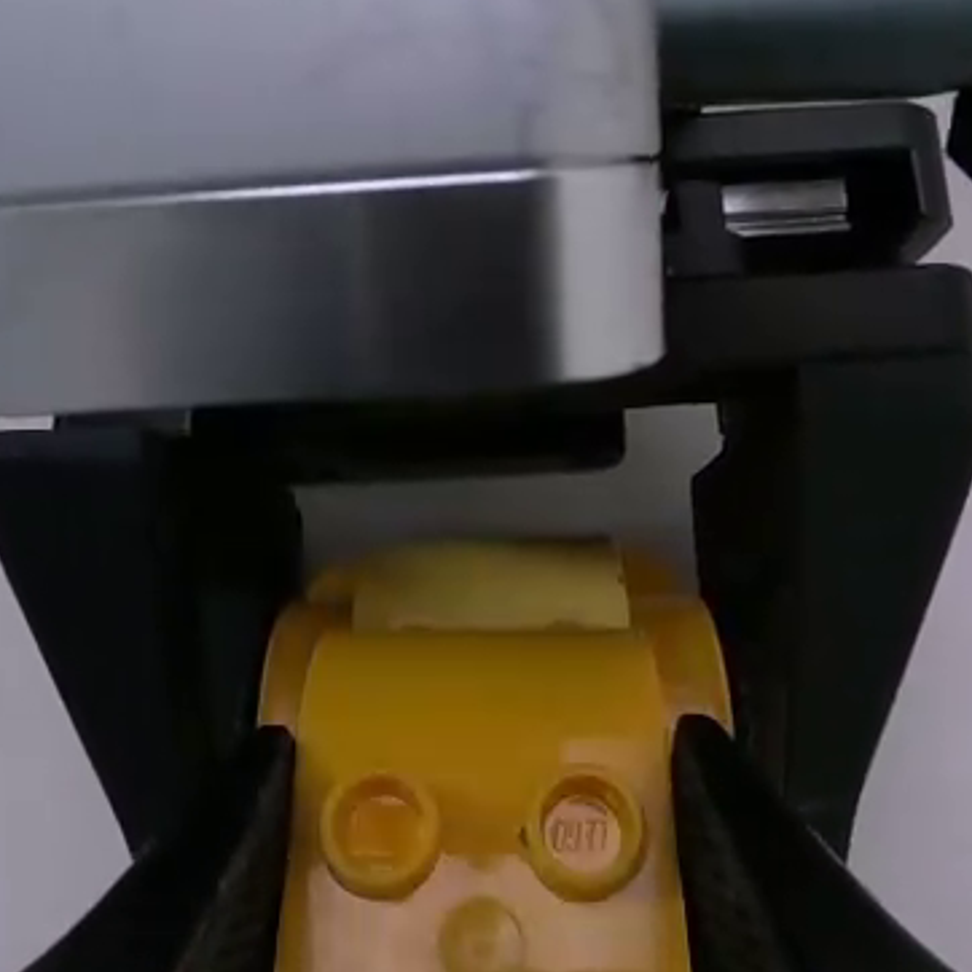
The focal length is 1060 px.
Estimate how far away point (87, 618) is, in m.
0.11
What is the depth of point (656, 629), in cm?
10.8
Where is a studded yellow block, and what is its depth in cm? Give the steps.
Pixel: (481, 868)
Endpoints: (296, 788), (667, 788)
Span in pixels = 667 − 296 = 371 px
Actual span ≈ 3.1 cm
Distance from the camera = focal length × actual span ÷ span in pixels = 1060 × 3.1 ÷ 371 = 8.9 cm
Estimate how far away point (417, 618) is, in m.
0.11
